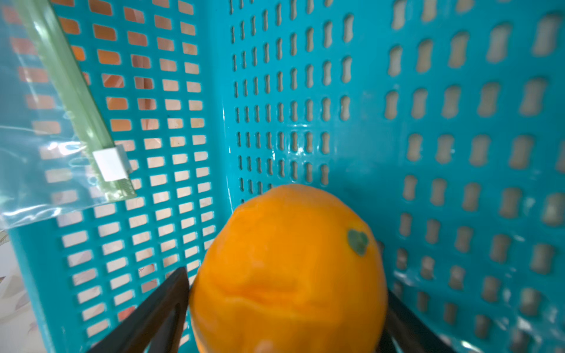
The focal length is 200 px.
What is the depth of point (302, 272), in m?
0.060
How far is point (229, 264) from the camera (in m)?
0.068
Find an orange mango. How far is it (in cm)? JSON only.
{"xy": [287, 259], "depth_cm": 6.2}
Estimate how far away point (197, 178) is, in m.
0.131
